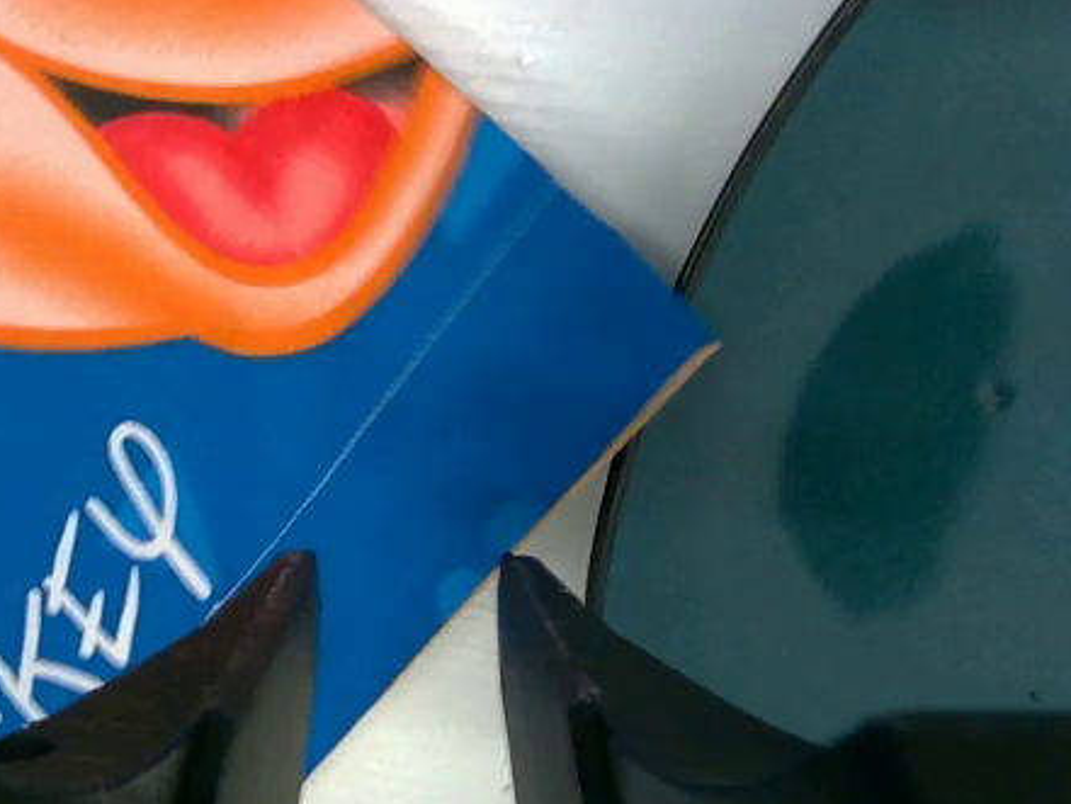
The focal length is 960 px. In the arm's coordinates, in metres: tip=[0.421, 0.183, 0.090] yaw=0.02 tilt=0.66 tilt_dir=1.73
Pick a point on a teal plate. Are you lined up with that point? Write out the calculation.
Teal plate: at (899, 419)
Spot straight below the gripper: (447, 456)
Error right in the image ≈ 0.099 m
Error up in the image ≈ 0.012 m
Image right, in the arm's axes = (cos(yaw), sin(yaw)) = (cos(0.02), sin(0.02)) = (1.000, 0.020)
Image up, in the arm's axes = (-sin(yaw), cos(yaw)) = (-0.020, 1.000)
Move = error right × image right + error up × image up = 0.099 × (1.000, 0.020) + 0.012 × (-0.020, 1.000) = (0.099, 0.014) m
New position = tip + move = (0.421, 0.183) + (0.099, 0.014) = (0.520, 0.197) m
Distance to move = √(0.099² + 0.014²) = 0.100 m
Lined up (within 0.02 m)? 0.100 ≥ 0.02, so no
